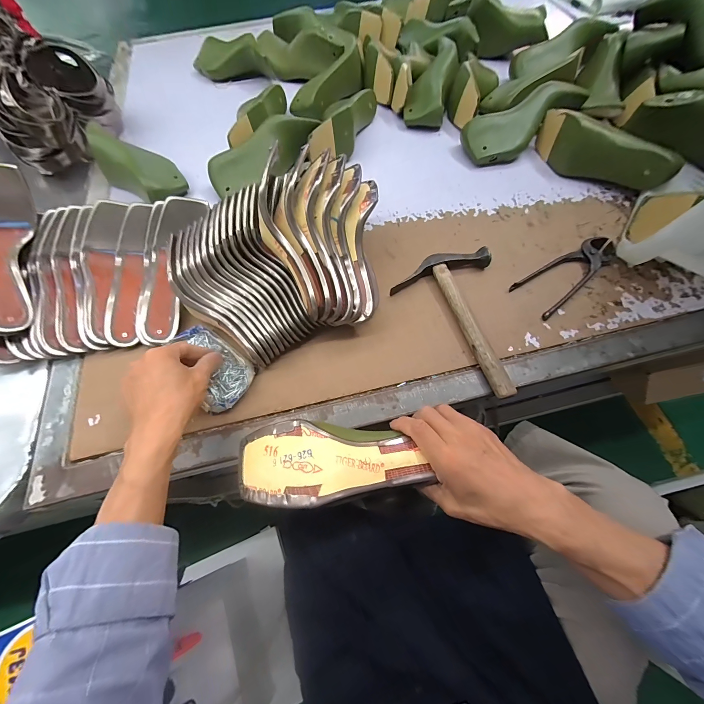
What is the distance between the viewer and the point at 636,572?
22.6 cm

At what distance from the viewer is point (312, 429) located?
0.940 feet

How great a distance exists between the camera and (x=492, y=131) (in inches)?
21.88

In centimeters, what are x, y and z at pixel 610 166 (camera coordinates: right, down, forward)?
(46.4, -33.3, 54.5)

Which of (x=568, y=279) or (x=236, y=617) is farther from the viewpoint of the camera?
(x=236, y=617)

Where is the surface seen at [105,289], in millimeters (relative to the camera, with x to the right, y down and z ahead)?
(-359, -91, 442)

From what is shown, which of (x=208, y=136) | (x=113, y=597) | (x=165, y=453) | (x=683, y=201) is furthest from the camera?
(x=208, y=136)

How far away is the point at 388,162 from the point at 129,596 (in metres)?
0.712

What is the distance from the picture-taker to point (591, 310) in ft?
1.425

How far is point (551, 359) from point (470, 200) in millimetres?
324

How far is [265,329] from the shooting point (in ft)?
1.266

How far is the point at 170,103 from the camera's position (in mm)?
717

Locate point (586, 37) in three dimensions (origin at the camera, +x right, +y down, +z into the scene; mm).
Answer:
(492, -661, 638)

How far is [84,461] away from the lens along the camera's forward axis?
381mm

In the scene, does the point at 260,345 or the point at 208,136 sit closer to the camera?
the point at 260,345

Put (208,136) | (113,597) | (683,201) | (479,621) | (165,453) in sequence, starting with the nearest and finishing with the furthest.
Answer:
(113,597) < (165,453) < (479,621) < (683,201) < (208,136)

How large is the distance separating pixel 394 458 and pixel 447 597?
8.78 inches

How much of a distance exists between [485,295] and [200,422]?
0.439m

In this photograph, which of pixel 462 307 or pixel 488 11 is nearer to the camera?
pixel 462 307

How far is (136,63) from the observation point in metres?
0.783

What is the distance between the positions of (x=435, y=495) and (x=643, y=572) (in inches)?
6.12

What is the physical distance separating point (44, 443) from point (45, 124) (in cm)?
55.1

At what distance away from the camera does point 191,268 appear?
400 millimetres
